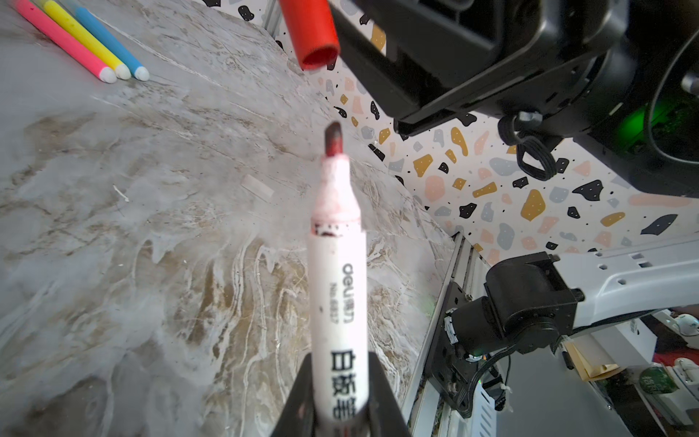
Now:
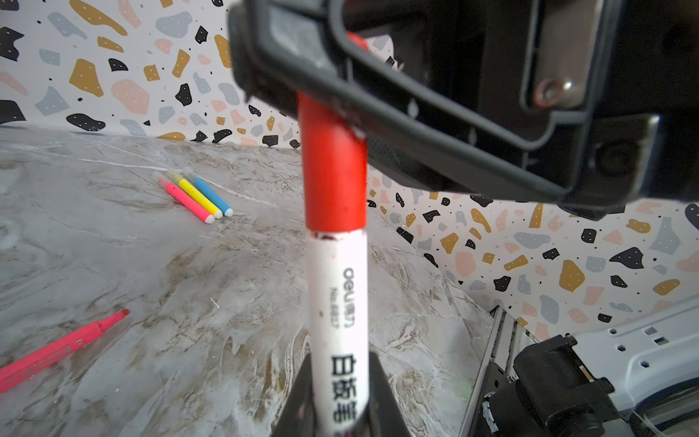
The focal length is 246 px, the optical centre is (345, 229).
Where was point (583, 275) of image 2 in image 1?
[544, 205]
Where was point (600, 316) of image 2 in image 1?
[548, 244]
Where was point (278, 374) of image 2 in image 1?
[223, 288]
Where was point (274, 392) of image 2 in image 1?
[217, 310]
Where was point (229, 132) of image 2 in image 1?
out of view
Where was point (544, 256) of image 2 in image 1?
[513, 184]
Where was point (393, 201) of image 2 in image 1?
[367, 112]
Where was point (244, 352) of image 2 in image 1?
[172, 261]
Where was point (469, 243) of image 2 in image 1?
[442, 166]
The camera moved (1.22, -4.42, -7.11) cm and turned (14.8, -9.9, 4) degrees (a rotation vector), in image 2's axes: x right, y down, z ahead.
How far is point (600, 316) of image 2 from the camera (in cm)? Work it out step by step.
Match in image 1: (548, 244)
Lens distortion: small
Without the rotation = (548, 244) rotated by (-14.8, 9.9, -4) degrees = (649, 300)
Parallax in x = 649 - 600 = 49 px
Pixels from centre = 649 - 345 = 304 px
Depth = (focal length * move right - pixels from centre * move ahead) / parallax = (246 * 1.22 - 304 * (-7.11)) / 49 = (300.12 - (-2161.44)) / 49 = 2461.56 / 49 = 50.2 cm
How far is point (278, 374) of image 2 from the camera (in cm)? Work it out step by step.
Match in image 1: (223, 288)
Lens distortion: small, but non-square pixels can throw off triangulation
Depth by eye: about 28.0 cm
